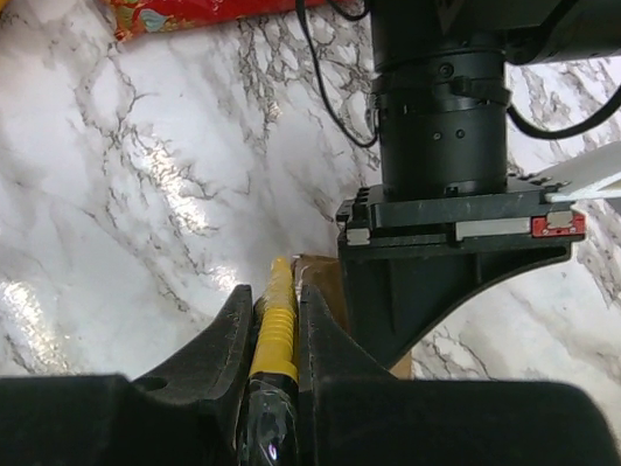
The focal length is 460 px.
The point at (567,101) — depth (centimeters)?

43.2 cm

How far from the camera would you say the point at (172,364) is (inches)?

3.3 in

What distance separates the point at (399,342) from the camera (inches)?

9.1 in

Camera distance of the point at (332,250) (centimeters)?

34.6 cm

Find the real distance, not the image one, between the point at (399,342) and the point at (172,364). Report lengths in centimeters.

16.5 cm

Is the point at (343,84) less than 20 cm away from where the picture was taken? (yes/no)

no

